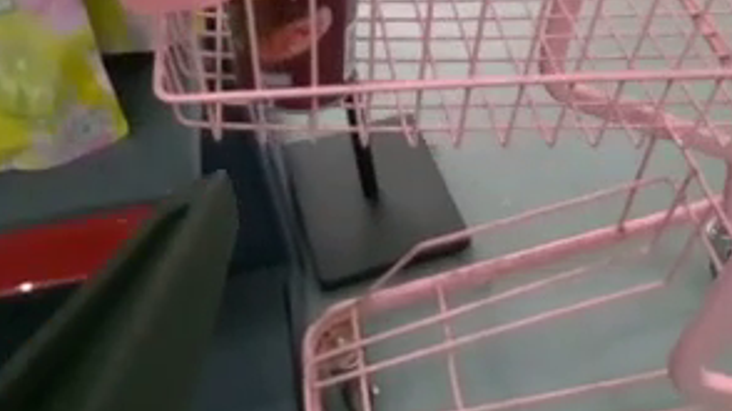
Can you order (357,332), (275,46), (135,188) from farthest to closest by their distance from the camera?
(357,332) → (135,188) → (275,46)

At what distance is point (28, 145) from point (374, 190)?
665mm

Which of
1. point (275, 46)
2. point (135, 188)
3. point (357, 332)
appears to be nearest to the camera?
point (275, 46)

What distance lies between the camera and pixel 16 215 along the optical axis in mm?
572

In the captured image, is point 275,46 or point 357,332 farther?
point 357,332

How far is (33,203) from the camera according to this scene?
57.8 cm

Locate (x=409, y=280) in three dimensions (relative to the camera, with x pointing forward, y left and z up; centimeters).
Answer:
(115.2, -6.4, -10.6)

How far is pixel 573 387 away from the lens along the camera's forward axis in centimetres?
103.9

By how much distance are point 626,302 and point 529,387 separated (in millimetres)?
193

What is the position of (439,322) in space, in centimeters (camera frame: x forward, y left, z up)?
(109.7, -10.1, -15.9)

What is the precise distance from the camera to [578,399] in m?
1.019

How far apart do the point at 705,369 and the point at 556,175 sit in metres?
0.734

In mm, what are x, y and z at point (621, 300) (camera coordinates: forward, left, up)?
(1110, -359, -134)

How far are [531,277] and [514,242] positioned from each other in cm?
8.8

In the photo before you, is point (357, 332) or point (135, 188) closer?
point (135, 188)

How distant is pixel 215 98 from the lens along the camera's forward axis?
0.406 m

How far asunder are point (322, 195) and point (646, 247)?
481mm

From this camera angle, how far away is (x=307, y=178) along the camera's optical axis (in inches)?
49.15

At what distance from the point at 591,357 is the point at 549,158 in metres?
0.378

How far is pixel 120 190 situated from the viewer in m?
0.575

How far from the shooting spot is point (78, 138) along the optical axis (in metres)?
0.596

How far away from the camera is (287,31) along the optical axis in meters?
0.415
